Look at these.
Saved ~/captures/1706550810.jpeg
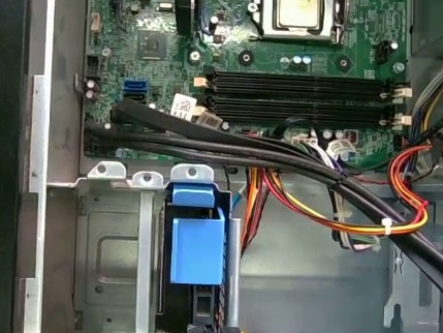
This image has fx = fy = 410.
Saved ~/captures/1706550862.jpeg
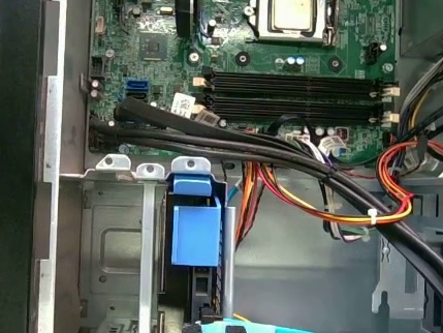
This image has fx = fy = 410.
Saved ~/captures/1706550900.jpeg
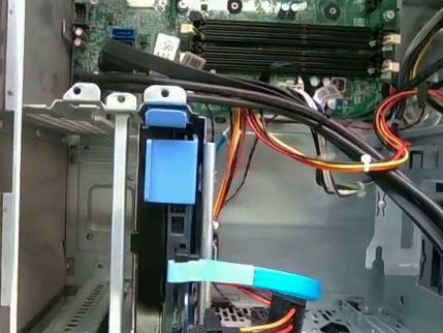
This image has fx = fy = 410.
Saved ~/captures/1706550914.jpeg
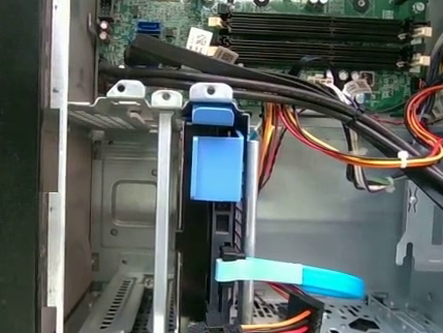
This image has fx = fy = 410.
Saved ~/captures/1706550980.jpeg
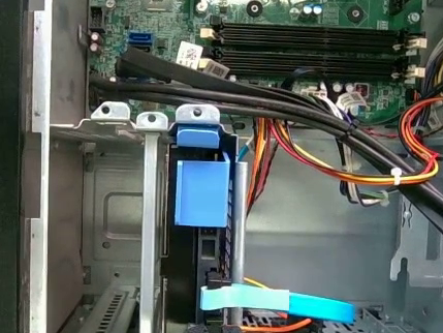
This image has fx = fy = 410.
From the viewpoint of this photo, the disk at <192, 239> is 16.7 centimeters away.
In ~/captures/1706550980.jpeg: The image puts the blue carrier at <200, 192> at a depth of 16.3 centimeters.
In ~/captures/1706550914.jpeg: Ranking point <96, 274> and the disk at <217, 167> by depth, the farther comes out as point <96, 274>.
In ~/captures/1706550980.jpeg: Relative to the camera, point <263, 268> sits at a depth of 32.6 centimeters.
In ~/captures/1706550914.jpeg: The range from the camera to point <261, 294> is 31.1 centimeters.
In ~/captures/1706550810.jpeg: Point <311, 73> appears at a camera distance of 32.0 centimeters.
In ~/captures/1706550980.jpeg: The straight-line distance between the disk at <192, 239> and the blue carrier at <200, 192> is 2.1 centimeters.
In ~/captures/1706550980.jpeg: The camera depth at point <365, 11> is 31.5 centimeters.
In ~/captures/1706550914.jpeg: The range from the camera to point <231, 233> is 17.3 centimeters.
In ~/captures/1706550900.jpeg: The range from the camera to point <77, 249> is 31.1 centimeters.
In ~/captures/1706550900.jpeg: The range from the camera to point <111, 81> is 25.2 centimeters.
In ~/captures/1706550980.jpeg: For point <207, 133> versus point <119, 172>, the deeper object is point <119, 172>.
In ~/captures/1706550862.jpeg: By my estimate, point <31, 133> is 15.7 centimeters from the camera.
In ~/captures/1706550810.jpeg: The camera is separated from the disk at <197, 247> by 16.3 centimeters.
